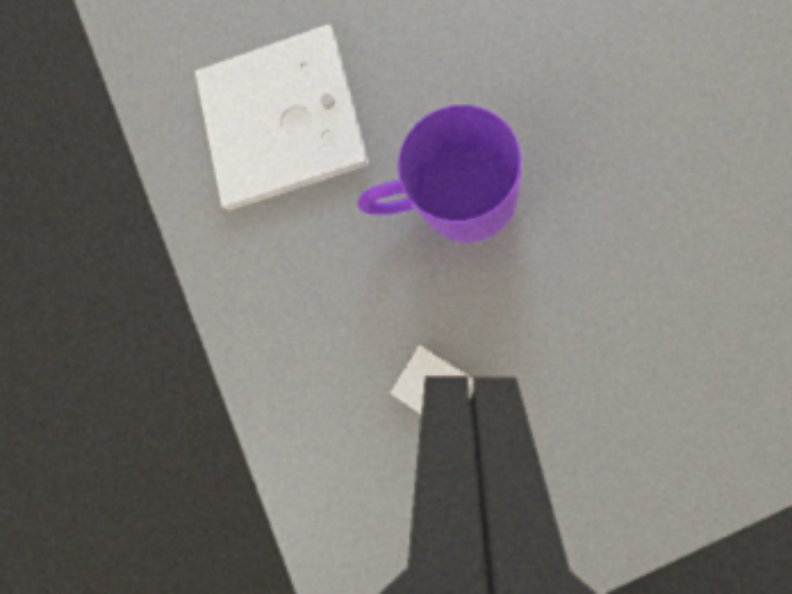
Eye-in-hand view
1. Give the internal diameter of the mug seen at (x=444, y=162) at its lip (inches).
3.1
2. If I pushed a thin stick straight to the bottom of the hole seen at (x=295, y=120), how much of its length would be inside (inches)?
0.2
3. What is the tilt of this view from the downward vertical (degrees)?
14
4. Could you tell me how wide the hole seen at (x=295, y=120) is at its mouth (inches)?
1.1
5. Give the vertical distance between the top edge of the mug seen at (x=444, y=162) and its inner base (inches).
2.8
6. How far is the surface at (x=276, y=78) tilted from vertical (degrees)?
90
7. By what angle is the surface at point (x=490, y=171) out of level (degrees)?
1
